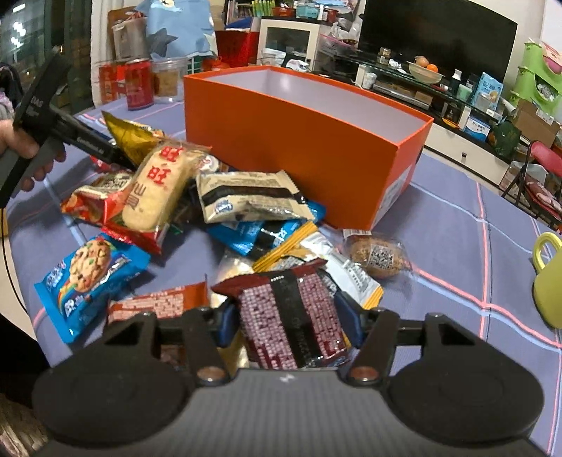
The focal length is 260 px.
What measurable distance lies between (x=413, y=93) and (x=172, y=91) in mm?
1372

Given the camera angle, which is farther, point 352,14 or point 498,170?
point 352,14

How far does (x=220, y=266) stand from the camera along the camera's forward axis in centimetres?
19.6

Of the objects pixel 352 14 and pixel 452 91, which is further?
pixel 352 14

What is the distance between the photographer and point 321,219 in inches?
9.89

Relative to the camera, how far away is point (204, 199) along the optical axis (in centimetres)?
18.9

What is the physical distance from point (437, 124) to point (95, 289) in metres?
1.549

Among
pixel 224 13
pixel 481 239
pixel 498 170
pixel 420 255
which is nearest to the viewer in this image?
pixel 420 255

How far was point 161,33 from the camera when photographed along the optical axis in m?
0.991

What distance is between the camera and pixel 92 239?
0.557ft

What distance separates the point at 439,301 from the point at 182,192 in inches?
9.47

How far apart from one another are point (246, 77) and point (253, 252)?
12.20 inches

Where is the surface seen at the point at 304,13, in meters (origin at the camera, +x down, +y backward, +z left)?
(-1.451, -1.267, -0.100)

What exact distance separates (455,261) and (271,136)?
23.1 centimetres

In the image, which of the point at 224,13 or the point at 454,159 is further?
the point at 224,13

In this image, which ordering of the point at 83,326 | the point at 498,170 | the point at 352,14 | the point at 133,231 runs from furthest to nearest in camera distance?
1. the point at 352,14
2. the point at 498,170
3. the point at 133,231
4. the point at 83,326

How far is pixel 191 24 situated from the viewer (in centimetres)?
109.9

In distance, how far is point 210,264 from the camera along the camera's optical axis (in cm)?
20.1

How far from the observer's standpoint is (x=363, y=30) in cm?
132.0

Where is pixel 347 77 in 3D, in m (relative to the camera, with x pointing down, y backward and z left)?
(-1.028, -1.476, -0.382)

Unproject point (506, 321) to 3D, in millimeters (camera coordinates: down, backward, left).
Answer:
(89, -186, -221)

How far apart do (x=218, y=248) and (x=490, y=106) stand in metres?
1.601

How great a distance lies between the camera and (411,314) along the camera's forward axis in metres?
0.189
